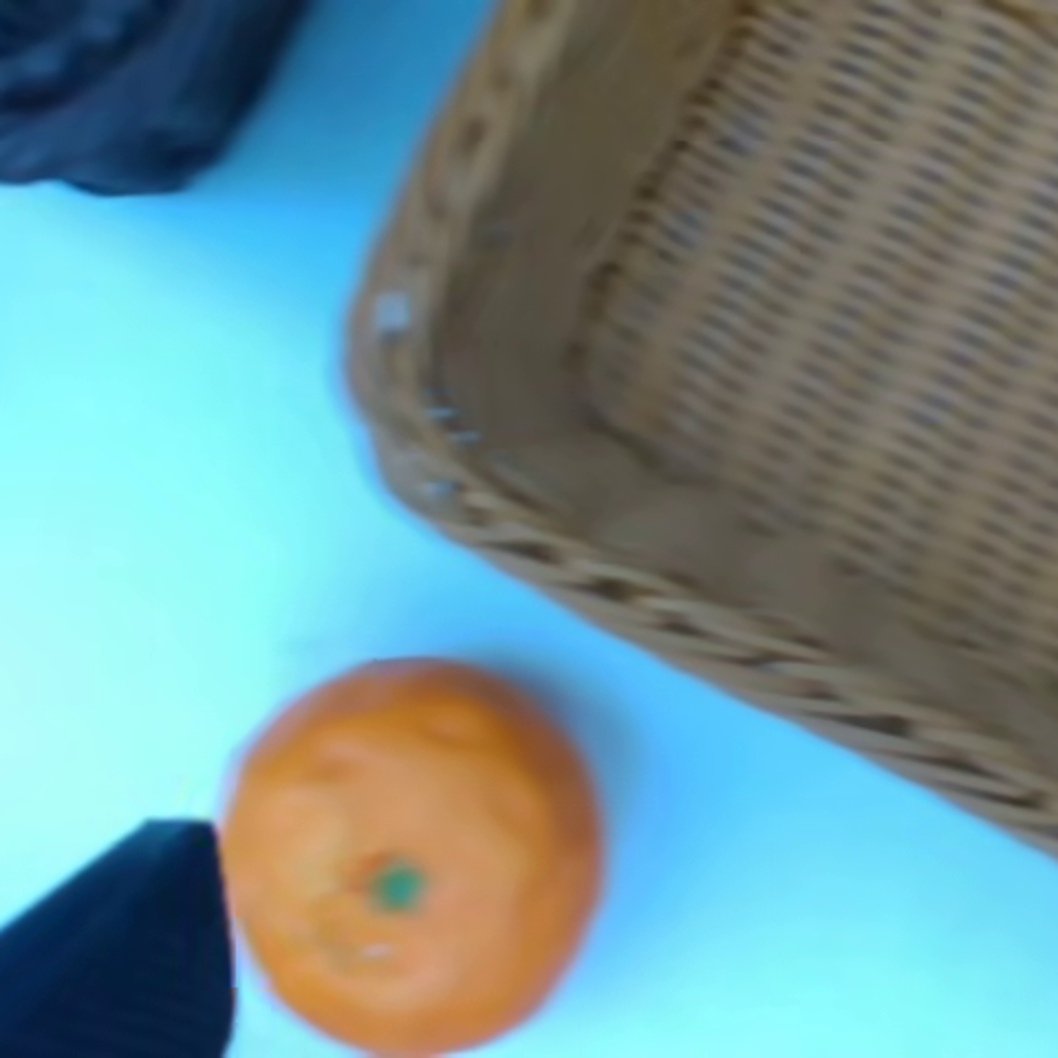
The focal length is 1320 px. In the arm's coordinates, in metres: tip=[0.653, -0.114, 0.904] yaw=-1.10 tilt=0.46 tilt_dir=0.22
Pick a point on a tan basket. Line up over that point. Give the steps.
Tan basket: at (882, 351)
Spot straight below the gripper: (582, 723)
Gap right in the image ≈ 0.064 m
Gap up in the image ≈ 0.080 m
Image right, in the arm's axes = (cos(yaw), sin(yaw)) = (cos(-1.10), sin(-1.10)) = (0.454, -0.891)
Image up, in the arm's axes = (-sin(yaw), cos(yaw)) = (0.891, 0.454)
Move = gap right * image right + gap up * image up = 0.064 * (0.454, -0.891) + 0.080 * (0.891, 0.454) = (0.100, -0.021) m
Goal = tip + move = (0.653, -0.114) + (0.100, -0.021) = (0.753, -0.135) m
Length of the move = sqrt(0.100^2 + (-0.021)^2) = 0.102 m
Lined up to begin with (within 0.02 m)? 0.102 >= 0.02, so no
